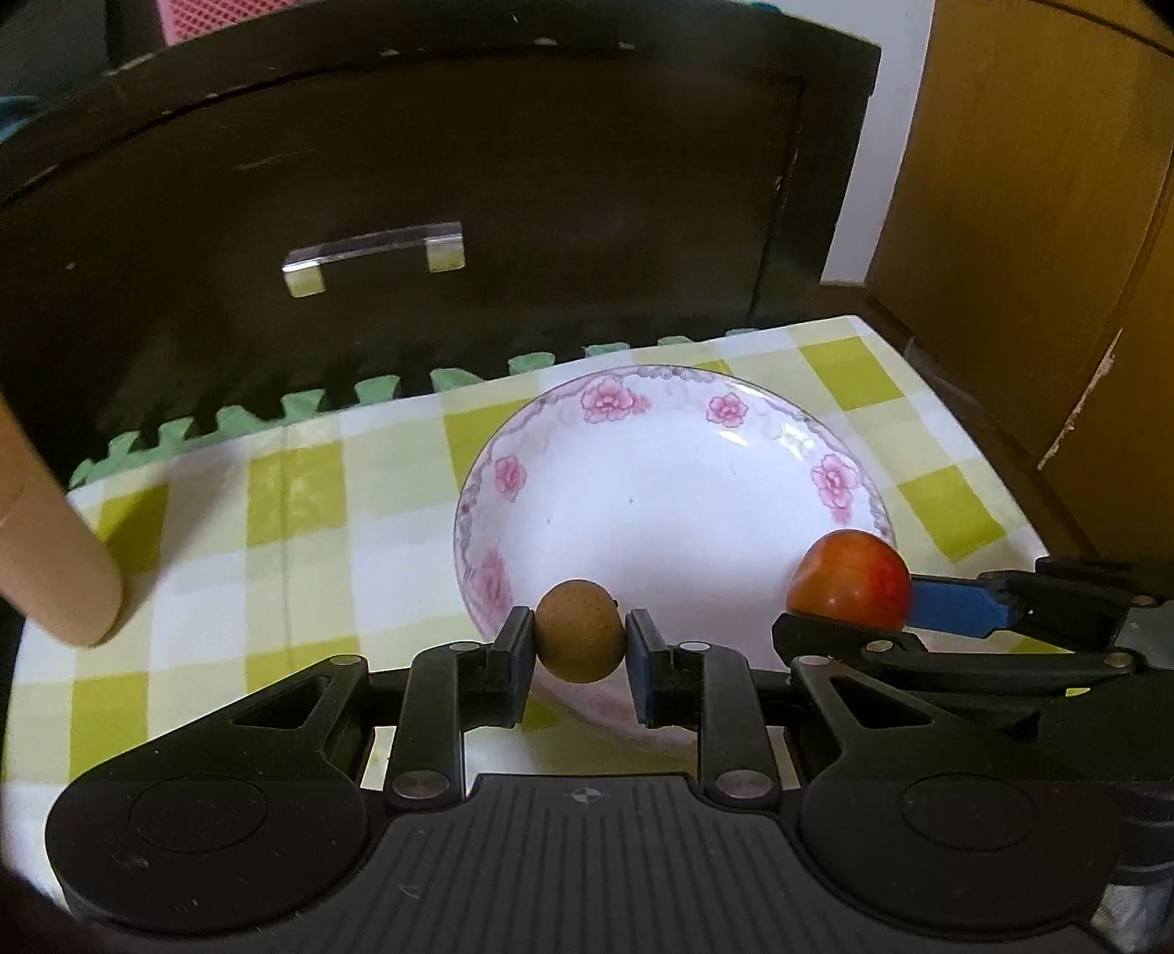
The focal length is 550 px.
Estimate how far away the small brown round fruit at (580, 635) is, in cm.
15.0
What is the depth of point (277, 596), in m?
0.22
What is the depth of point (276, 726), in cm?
7.6
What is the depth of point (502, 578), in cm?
21.3
